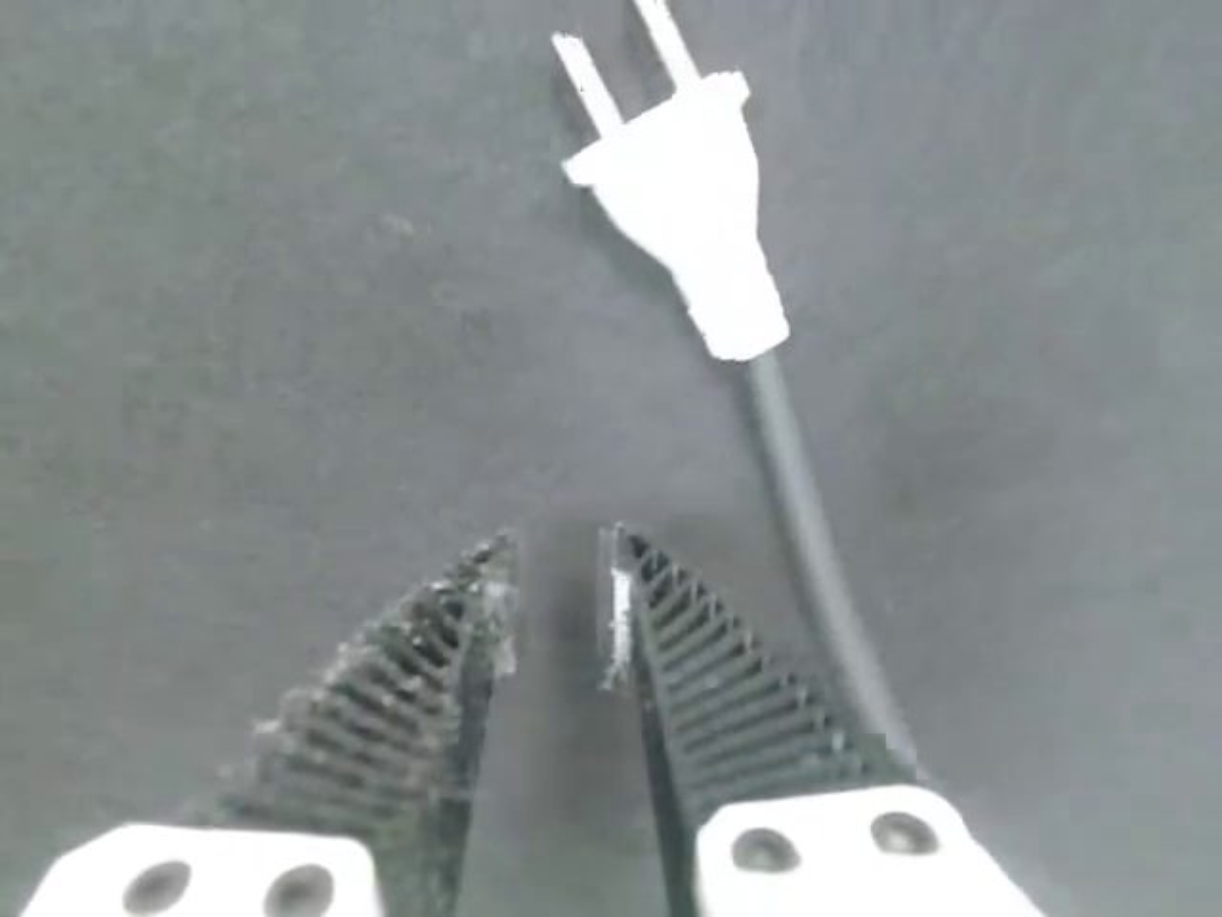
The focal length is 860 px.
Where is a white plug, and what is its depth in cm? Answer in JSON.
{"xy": [673, 172], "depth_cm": 12.5}
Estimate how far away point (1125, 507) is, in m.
0.172
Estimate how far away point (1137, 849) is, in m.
0.193
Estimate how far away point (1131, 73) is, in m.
0.152
